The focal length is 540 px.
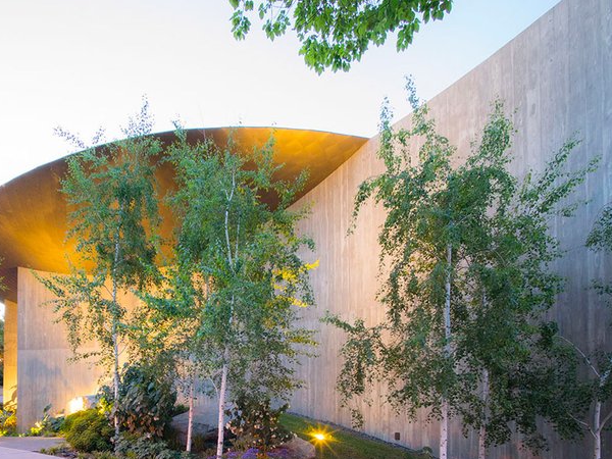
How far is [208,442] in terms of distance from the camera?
10793 mm

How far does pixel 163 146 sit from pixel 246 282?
26.0 ft

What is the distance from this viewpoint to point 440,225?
24.6ft

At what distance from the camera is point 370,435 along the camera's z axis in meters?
13.2

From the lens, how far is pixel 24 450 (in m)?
10.8

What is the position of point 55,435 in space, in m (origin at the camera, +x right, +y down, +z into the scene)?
(-7.26, 6.03, 15.92)

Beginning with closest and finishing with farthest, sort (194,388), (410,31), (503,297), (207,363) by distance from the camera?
(410,31), (503,297), (207,363), (194,388)

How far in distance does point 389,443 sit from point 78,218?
877 cm

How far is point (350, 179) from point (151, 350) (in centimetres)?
773

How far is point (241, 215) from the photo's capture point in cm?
974

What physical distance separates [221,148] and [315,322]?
19.0 ft

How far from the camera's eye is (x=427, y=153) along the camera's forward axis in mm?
8228

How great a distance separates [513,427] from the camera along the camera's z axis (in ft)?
30.4

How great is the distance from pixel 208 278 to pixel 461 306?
15.1 ft

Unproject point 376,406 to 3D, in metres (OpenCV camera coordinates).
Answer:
(1.82, 4.49, 13.24)

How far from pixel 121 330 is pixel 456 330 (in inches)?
254

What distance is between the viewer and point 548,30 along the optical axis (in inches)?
390

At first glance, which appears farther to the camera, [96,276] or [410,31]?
[96,276]

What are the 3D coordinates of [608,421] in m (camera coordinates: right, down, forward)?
(4.68, 2.97, 7.83)

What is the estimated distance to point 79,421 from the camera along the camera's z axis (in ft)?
37.5

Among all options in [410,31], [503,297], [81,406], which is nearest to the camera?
[410,31]
